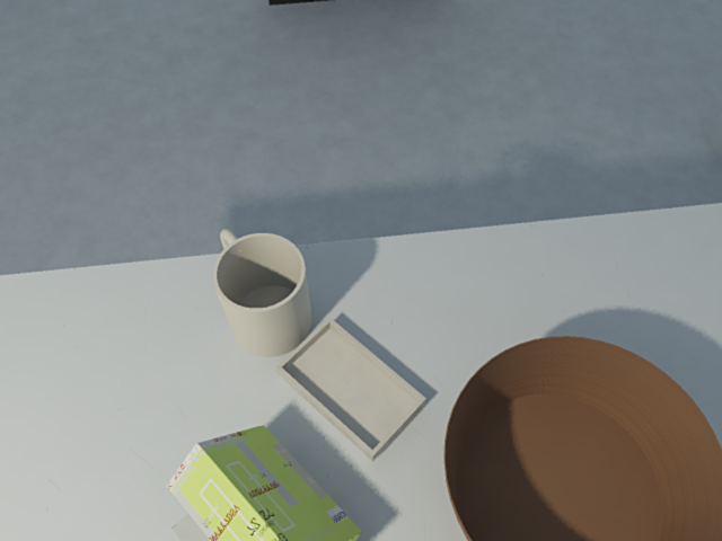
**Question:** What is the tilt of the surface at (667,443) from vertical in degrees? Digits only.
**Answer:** 13

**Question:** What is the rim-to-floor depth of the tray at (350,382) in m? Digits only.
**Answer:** 0.013

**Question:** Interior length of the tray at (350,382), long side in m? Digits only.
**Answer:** 0.110

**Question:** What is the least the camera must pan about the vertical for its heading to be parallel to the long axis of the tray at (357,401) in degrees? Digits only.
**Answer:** 47

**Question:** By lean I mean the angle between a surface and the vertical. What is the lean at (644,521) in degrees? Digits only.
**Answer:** 90

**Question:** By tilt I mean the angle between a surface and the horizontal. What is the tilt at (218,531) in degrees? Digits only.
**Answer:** 38

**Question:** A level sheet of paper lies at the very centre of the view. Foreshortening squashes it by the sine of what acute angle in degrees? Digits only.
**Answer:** 59

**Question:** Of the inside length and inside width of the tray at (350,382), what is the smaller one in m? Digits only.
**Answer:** 0.062

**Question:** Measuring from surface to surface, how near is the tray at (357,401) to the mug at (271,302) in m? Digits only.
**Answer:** 0.006

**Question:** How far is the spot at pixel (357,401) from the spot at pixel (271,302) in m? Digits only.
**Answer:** 0.130

